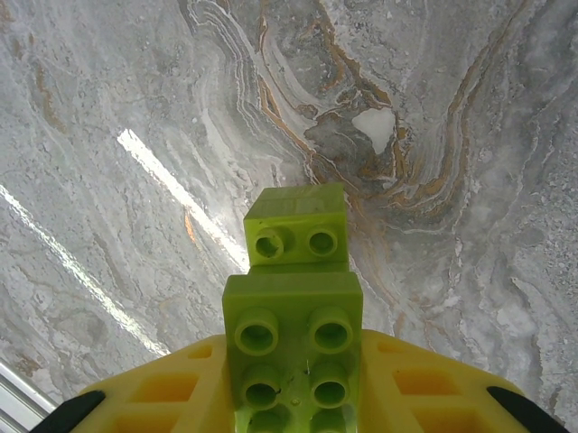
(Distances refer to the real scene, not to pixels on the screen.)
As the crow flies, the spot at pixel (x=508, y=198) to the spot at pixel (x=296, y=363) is 14.7 cm.
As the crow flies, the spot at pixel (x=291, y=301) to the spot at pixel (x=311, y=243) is 2.8 cm.
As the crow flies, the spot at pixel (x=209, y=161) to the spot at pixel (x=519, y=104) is 15.0 cm.
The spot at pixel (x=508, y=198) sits 17.2 cm from the camera.
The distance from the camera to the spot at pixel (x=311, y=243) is 10.2 cm.
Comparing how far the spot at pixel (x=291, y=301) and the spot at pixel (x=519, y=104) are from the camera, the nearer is the spot at pixel (x=291, y=301).
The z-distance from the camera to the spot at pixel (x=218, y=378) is 6.8 cm.
